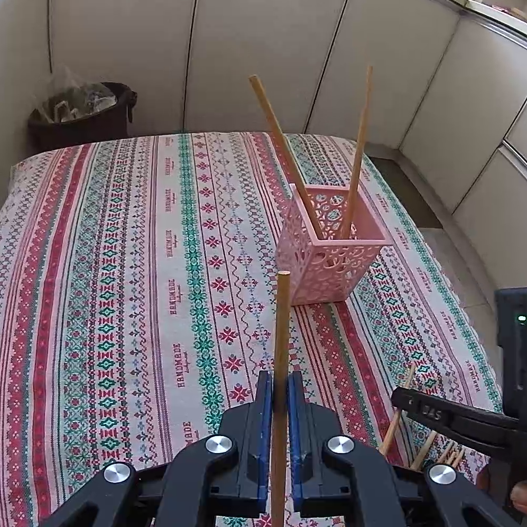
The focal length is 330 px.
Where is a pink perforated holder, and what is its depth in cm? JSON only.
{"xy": [327, 269], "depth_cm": 28.8}
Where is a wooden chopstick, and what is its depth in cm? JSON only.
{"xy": [254, 79], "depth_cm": 21.8}
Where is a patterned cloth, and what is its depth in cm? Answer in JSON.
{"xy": [122, 320], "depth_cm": 28.2}
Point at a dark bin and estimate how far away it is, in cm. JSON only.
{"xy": [107, 124], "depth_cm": 55.7}
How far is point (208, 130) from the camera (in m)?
0.90
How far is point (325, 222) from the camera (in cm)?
31.5
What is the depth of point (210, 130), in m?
0.90
